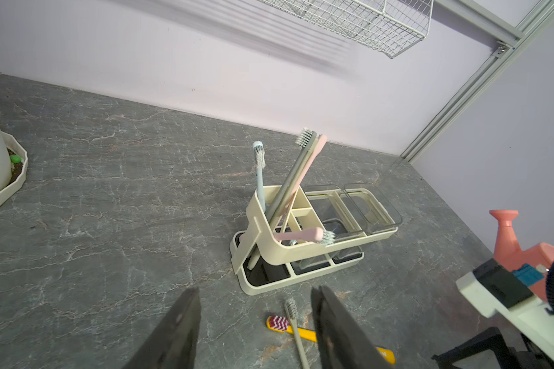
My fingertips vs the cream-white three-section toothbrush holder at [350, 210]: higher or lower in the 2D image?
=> lower
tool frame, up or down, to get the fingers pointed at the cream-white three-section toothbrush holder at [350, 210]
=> down
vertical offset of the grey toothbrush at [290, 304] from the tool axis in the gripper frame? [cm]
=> 19.5 centimetres down
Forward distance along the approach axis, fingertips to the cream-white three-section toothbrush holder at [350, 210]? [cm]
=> ~20.3 centimetres
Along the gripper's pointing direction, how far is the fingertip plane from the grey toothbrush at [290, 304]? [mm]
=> ~132 millimetres
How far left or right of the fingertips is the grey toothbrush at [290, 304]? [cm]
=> 5.1 centimetres to the right
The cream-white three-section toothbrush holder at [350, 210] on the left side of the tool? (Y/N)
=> N
